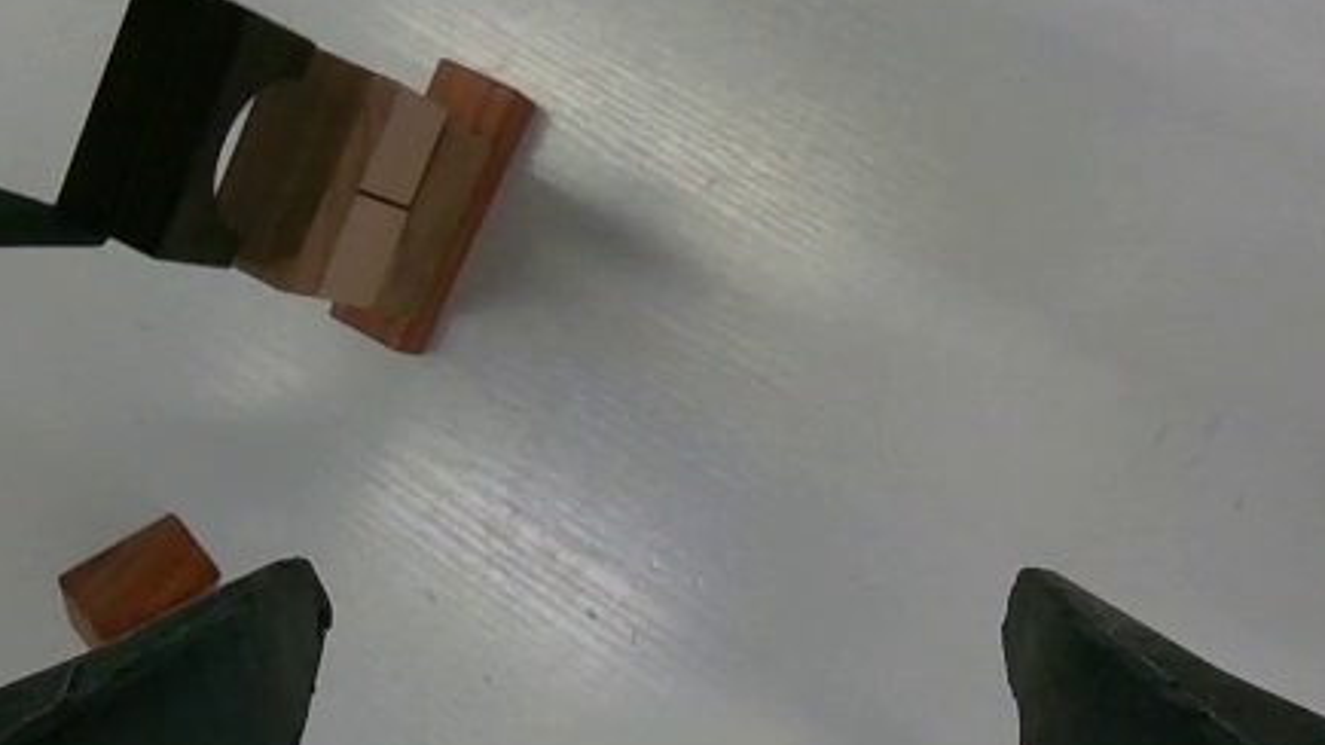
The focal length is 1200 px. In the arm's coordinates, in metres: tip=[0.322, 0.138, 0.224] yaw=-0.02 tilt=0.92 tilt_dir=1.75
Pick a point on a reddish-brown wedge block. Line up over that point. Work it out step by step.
Reddish-brown wedge block: at (151, 572)
Going straight down, the gripper lands at: (875, 516)
Offset right in the image ≈ -0.241 m
Offset up in the image ≈ -0.021 m
Image right, in the arm's axes = (cos(yaw), sin(yaw)) = (cos(-0.02), sin(-0.02)) = (1.000, -0.020)
Image up, in the arm's axes = (-sin(yaw), cos(yaw)) = (0.020, 1.000)
Move = offset right * image right + offset up * image up = -0.241 * (1.000, -0.020) + (-0.021) * (0.020, 1.000) = (-0.241, -0.016) m
Goal = tip + move = (0.322, 0.138) + (-0.241, -0.016) = (0.081, 0.122) m
Distance to move = sqrt((-0.241)^2 + (-0.016)^2) = 0.242 m
Lined up to begin with (within 0.02 m)? 0.242 >= 0.02, so no
